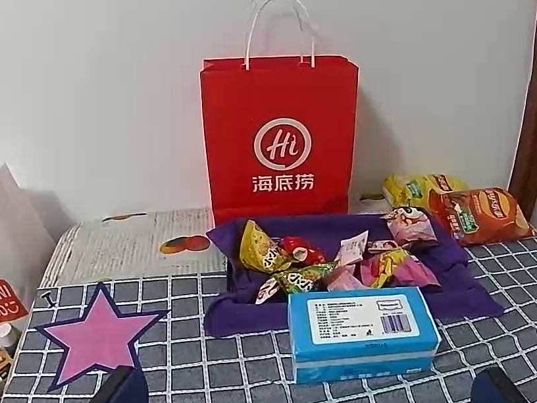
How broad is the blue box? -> Best guess: 97 mm.
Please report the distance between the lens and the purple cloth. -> The purple cloth sits about 496 mm away.
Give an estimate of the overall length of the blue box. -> close to 157 mm
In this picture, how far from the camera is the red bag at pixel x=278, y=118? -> Maybe 551 mm.
